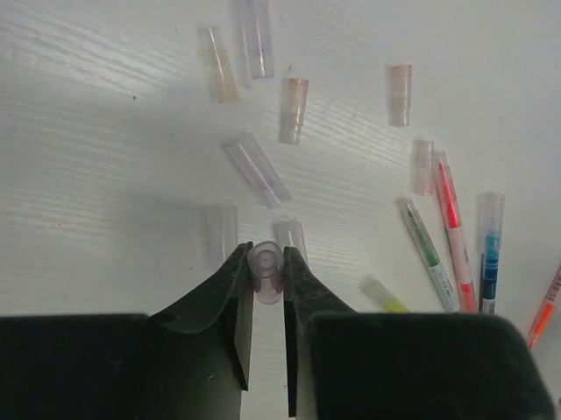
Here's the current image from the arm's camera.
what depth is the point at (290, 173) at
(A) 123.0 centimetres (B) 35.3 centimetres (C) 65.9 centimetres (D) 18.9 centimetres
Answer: (D) 18.9 centimetres
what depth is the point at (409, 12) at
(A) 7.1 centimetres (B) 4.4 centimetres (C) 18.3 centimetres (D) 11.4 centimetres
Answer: (C) 18.3 centimetres
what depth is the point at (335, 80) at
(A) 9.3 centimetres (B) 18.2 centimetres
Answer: (B) 18.2 centimetres
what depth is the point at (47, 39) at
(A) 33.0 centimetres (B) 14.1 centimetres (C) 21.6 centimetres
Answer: (B) 14.1 centimetres
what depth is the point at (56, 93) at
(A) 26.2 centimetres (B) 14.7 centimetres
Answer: (B) 14.7 centimetres
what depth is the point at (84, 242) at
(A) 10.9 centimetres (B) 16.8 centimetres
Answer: (B) 16.8 centimetres
